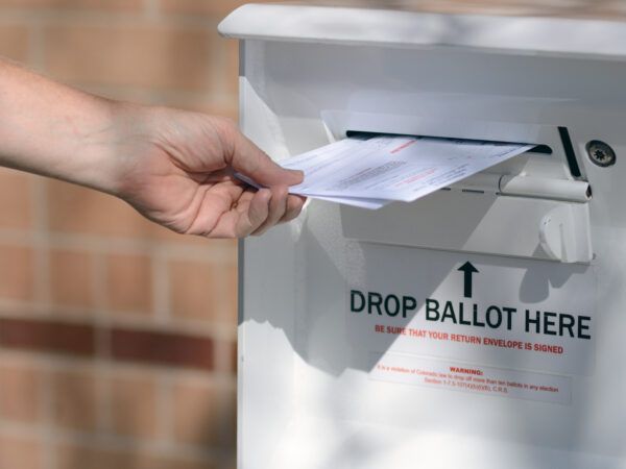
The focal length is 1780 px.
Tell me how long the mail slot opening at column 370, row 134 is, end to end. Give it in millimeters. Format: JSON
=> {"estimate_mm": 179}
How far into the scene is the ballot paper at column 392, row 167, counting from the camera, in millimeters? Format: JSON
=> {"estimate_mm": 1499}
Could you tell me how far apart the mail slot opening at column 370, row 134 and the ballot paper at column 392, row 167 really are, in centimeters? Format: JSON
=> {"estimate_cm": 9.9}
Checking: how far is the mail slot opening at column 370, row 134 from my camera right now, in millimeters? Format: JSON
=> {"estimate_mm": 1591}
